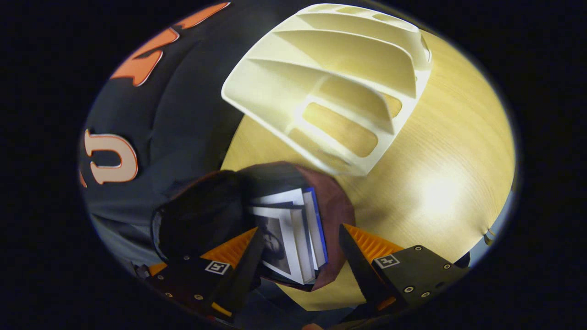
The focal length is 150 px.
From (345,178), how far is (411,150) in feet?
0.445

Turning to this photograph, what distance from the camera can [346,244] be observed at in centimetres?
11.7

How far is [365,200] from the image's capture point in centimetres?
23.4

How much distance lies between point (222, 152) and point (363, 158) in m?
0.460

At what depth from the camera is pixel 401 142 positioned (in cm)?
18.9

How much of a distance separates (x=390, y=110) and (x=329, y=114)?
0.115m

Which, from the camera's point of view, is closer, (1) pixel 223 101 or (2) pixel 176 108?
(2) pixel 176 108

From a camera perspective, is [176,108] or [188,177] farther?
[188,177]

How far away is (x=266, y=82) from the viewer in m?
0.200

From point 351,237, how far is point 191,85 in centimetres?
46.7

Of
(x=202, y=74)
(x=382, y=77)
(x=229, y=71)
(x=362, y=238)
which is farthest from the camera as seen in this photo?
(x=229, y=71)

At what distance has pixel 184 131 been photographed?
1.096ft

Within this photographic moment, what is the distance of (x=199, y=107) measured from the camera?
324 mm

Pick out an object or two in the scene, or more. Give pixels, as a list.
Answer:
- schoolbag (333, 206)

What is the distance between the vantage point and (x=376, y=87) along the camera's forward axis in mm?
199

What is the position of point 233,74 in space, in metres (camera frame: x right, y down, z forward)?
(-0.089, -0.158, 0.160)

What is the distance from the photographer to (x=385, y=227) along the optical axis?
0.201 metres

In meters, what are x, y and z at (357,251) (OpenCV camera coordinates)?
(0.049, 0.072, 0.089)
